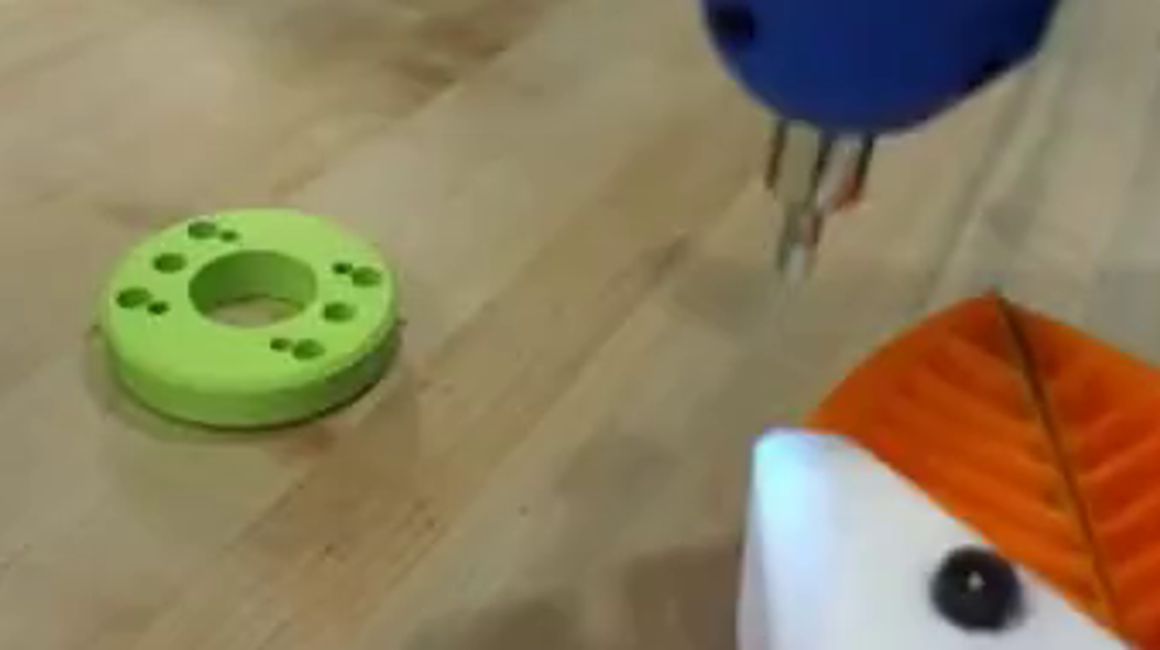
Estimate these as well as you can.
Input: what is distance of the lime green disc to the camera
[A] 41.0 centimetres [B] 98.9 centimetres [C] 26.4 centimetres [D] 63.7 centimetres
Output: [A] 41.0 centimetres
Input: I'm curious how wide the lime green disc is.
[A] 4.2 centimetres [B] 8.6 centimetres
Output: [B] 8.6 centimetres
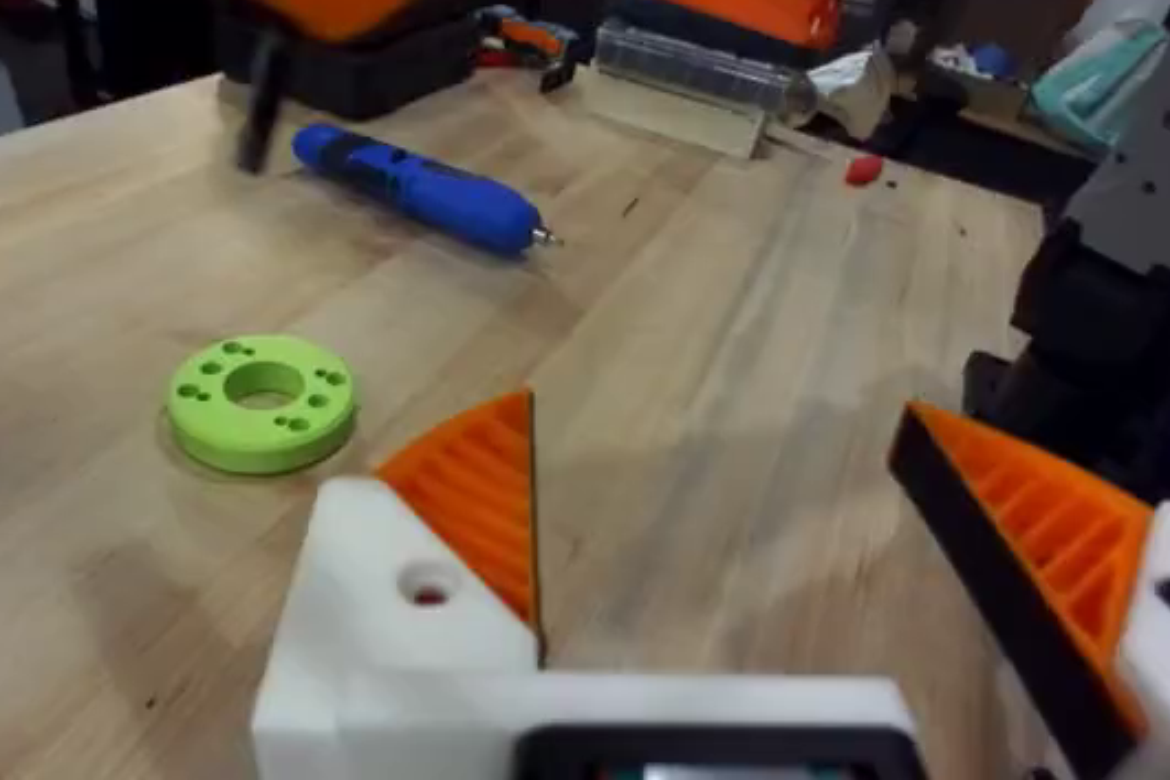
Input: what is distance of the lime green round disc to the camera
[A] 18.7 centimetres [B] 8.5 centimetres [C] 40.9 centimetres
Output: [C] 40.9 centimetres
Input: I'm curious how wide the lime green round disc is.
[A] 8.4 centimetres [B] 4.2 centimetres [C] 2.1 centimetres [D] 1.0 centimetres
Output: [A] 8.4 centimetres
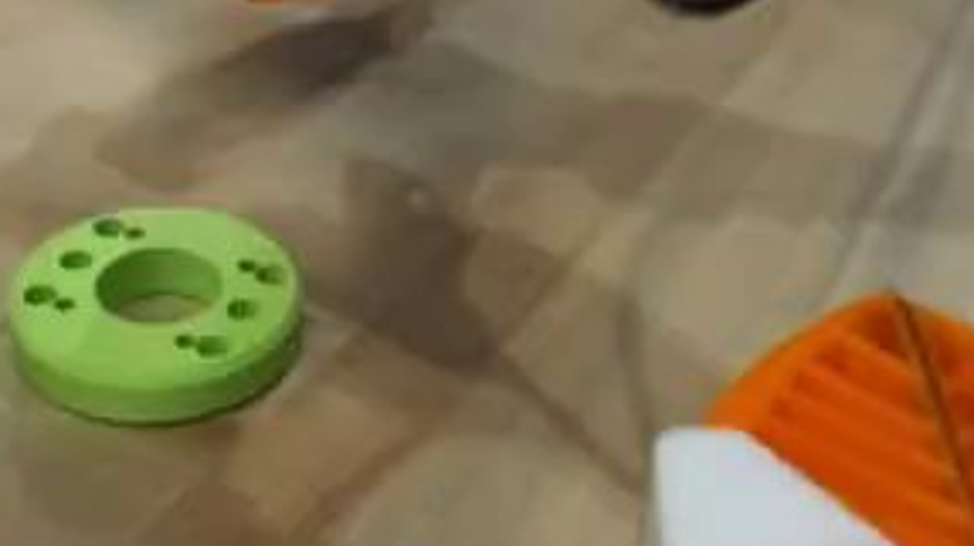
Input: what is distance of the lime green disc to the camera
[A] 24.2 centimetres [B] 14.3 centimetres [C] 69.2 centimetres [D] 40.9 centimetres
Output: [D] 40.9 centimetres
